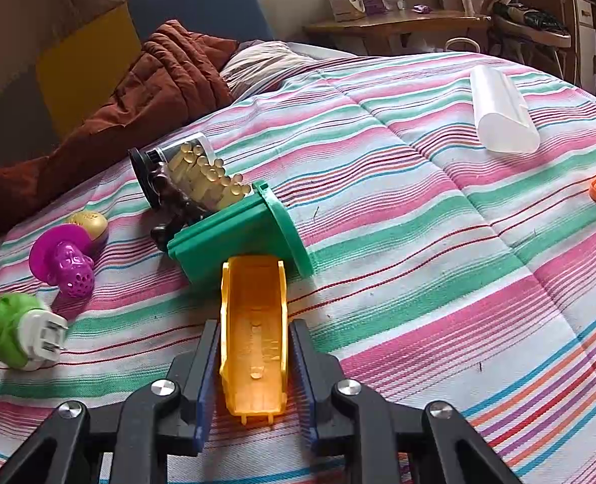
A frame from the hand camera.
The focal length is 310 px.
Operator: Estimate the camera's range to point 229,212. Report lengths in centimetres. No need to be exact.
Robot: 15 cm
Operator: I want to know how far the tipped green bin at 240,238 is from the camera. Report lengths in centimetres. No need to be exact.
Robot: 14 cm
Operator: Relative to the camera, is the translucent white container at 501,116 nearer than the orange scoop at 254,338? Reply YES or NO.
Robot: NO
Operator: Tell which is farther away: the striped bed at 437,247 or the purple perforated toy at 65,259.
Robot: the purple perforated toy
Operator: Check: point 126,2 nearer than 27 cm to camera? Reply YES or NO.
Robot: NO
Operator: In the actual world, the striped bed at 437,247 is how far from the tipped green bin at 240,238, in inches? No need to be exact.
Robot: 4 in
